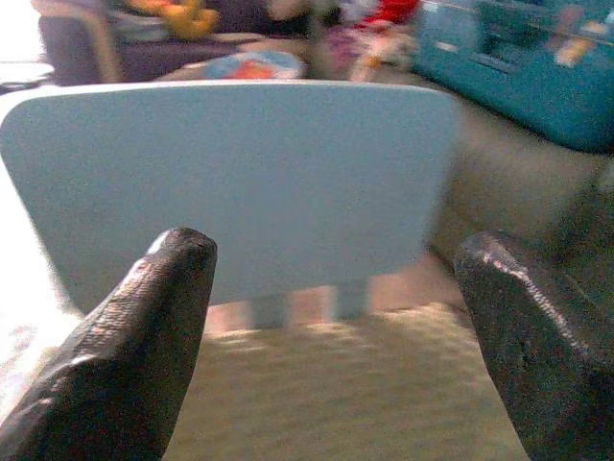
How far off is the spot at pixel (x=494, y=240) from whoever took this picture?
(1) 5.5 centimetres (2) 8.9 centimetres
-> (2)
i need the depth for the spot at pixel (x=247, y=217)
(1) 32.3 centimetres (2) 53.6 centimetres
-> (1)
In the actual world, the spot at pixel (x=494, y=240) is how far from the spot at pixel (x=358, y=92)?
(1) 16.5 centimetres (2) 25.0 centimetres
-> (2)
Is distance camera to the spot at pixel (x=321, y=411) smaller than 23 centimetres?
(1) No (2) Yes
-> (1)
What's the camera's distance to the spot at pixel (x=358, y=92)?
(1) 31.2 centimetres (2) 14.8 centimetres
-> (1)
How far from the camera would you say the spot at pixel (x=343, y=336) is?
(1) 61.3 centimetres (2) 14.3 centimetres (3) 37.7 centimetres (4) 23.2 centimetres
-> (3)
